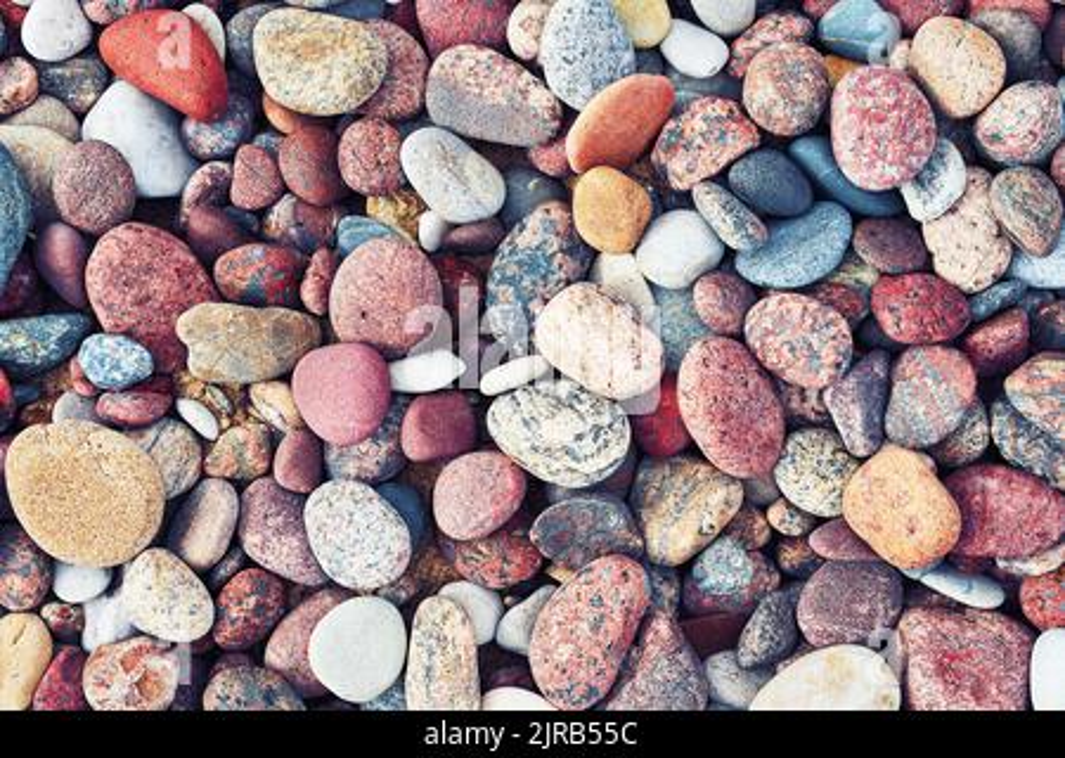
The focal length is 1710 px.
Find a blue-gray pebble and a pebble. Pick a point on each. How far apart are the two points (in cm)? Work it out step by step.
Blue-gray pebble: at (836, 181), depth ≈ 55.5 cm
Pebble: at (588, 631), depth ≈ 53.5 cm
Gap in the image plane ≈ 16.4 cm
Depth gap = 55.5 - 53.5 = 2.0 cm
Straight-line distance = sqrt(gap in the image plane^2 + depth gap^2) = sqrt(16.4^2 + 2.0^2) = 16.5 cm
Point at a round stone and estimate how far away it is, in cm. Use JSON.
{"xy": [559, 432], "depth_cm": 53.9}
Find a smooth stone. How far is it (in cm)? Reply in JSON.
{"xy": [834, 683], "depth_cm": 52.9}
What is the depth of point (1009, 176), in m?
0.547
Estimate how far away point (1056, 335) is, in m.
0.548
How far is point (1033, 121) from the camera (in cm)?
54.6
